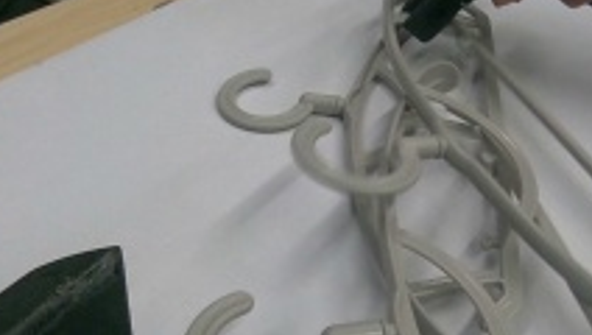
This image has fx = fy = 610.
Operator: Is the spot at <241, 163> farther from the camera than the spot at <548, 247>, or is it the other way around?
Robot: The spot at <241, 163>
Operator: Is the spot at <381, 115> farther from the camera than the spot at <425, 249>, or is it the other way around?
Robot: The spot at <381, 115>
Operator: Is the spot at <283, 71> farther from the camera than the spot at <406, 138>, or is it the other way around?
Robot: The spot at <283, 71>
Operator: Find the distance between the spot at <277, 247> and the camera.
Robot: 12.9 inches
